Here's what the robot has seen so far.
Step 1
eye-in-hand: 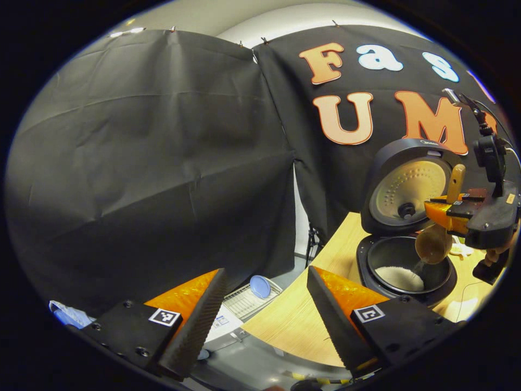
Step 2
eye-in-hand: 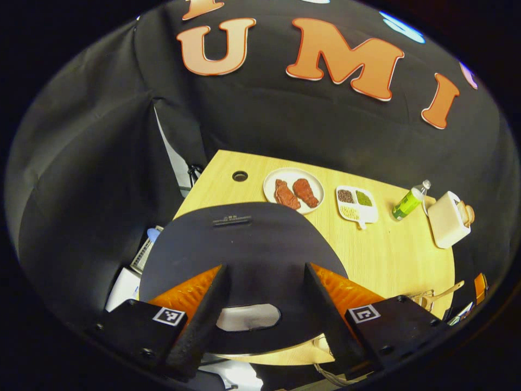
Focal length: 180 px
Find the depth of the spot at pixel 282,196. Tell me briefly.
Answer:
Maybe 567 mm.
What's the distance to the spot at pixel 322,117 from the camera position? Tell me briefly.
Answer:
Depth: 535 mm.
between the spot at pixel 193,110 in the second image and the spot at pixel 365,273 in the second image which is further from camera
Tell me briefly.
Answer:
Probably the spot at pixel 193,110 in the second image.
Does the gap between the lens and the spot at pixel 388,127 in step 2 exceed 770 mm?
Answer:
no
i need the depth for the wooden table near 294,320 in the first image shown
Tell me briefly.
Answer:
Approximately 293 mm.
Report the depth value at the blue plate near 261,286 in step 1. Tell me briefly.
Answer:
Around 1077 mm.
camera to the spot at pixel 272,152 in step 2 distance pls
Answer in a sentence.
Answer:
I'd estimate 749 mm.
